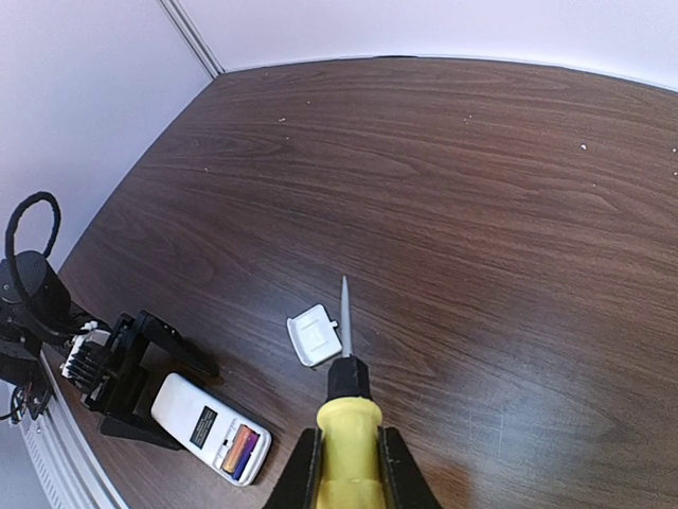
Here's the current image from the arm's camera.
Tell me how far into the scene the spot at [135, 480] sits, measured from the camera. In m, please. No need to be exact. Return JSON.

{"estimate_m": 0.27}

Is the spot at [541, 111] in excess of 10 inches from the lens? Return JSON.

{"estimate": true}

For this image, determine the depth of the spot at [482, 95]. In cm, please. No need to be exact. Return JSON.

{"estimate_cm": 40}

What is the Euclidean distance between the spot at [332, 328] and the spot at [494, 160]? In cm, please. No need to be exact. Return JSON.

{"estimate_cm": 23}

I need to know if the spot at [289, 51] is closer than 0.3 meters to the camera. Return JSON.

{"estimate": false}

